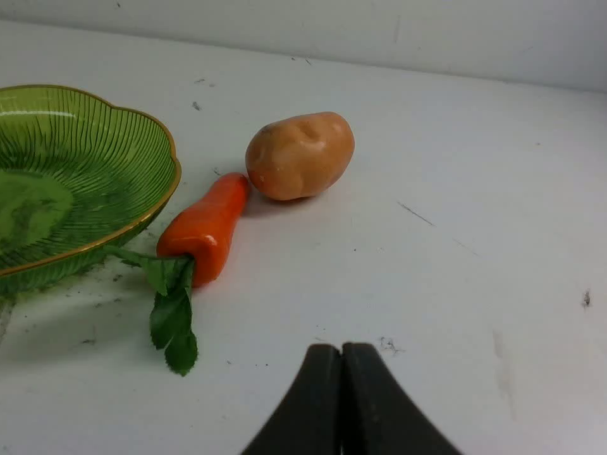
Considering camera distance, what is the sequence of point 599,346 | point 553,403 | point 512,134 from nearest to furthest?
point 553,403
point 599,346
point 512,134

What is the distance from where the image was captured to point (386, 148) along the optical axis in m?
0.530

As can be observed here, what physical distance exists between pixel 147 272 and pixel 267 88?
35.9cm

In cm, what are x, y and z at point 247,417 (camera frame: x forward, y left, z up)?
(26.5, 2.6, -8.8)

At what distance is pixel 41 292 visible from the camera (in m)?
0.310

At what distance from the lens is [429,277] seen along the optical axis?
38.2 cm

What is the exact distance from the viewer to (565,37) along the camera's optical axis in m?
0.704

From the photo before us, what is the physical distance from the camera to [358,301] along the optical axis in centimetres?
35.0

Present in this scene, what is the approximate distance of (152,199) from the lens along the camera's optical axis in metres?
0.349

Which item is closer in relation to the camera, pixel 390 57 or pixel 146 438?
pixel 146 438

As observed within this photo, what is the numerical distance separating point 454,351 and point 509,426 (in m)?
0.228

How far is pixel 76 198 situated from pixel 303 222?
6.00 inches

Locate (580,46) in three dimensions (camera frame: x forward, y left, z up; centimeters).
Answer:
(71.3, -34.4, 22.5)

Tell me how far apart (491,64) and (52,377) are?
63.7 centimetres

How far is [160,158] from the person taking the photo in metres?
0.372

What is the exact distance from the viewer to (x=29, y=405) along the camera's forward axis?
25.3cm

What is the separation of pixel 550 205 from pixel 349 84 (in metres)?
0.265

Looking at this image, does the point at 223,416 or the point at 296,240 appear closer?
the point at 223,416

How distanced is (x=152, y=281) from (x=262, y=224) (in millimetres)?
123

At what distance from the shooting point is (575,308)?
378mm

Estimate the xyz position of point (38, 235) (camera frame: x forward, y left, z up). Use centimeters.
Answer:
(34.6, 15.8, -0.5)

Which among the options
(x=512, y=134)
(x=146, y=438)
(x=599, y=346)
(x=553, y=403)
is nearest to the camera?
(x=553, y=403)

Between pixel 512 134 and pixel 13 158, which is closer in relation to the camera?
pixel 13 158
